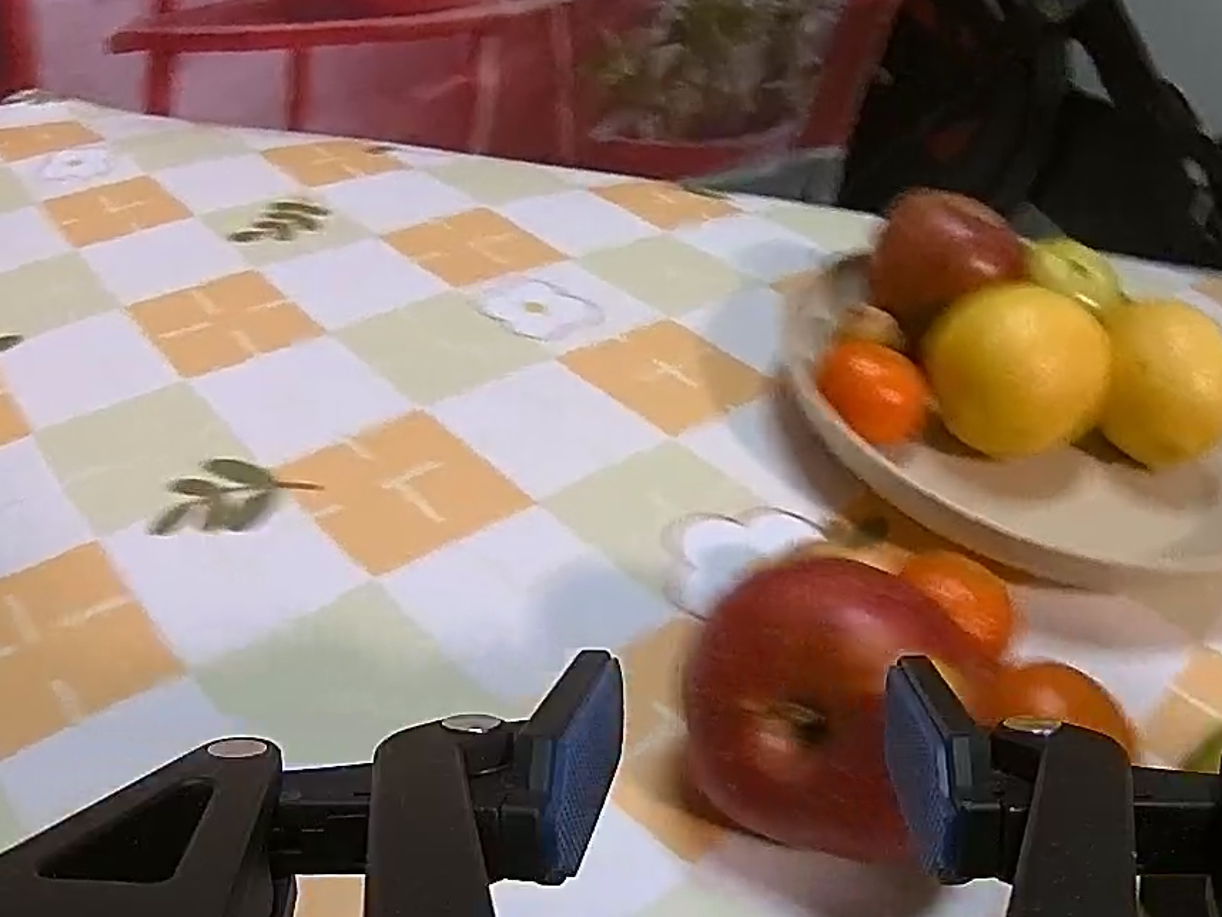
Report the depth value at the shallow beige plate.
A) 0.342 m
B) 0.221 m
A

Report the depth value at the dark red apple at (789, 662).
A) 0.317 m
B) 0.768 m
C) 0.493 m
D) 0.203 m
D

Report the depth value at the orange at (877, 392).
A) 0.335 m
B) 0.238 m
A

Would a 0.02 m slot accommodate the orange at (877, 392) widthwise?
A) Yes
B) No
B

